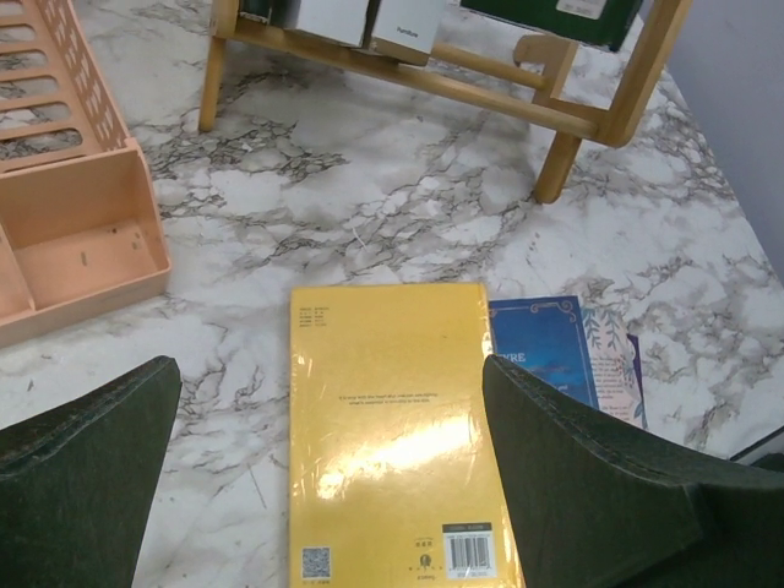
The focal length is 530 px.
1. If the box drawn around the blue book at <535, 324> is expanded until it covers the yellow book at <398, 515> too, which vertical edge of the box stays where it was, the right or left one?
right
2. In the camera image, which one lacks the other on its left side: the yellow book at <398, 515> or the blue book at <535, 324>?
the yellow book
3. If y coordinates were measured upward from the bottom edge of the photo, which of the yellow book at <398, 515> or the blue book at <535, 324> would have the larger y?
the blue book
